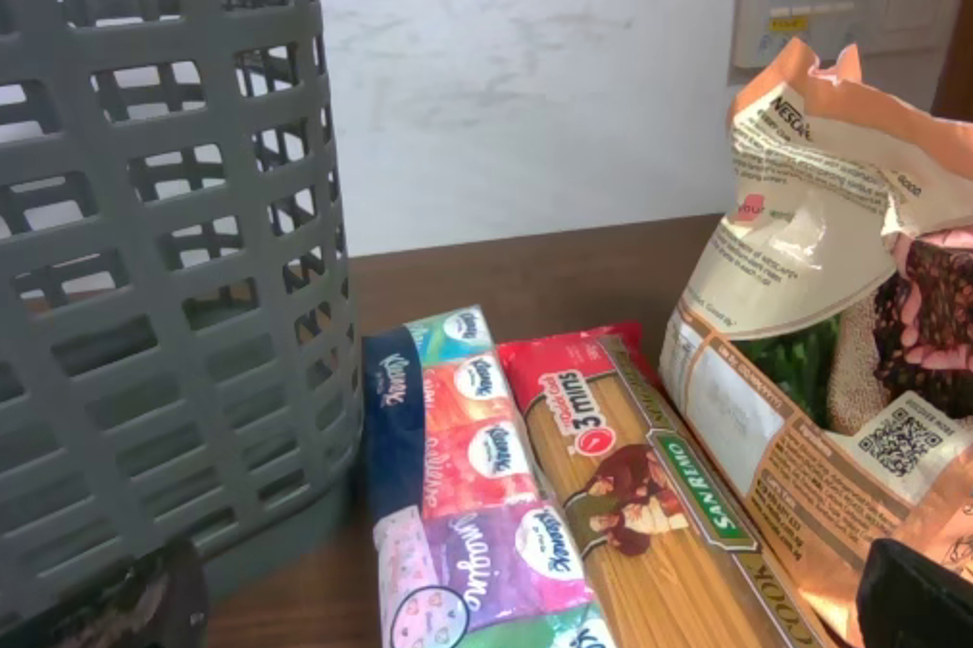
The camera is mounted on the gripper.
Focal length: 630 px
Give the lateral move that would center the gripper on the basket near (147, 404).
I'd say 137 mm to the left.
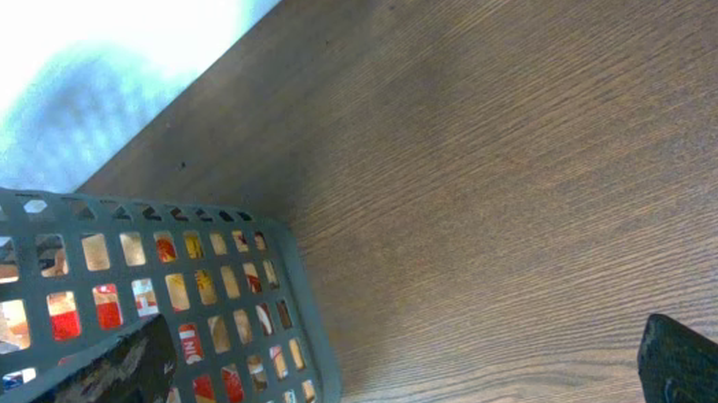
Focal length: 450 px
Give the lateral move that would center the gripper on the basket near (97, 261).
I'd say 198 mm to the left.
